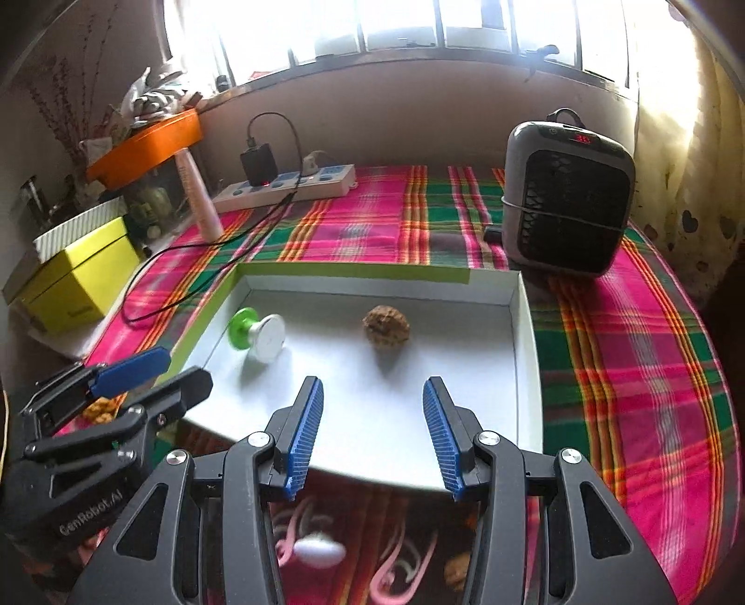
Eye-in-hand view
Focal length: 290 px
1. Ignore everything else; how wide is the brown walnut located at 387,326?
Approx. 2.8 cm
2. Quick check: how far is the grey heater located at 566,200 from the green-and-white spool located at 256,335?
Approx. 24.8 cm
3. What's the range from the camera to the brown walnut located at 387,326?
Approx. 18.0 cm
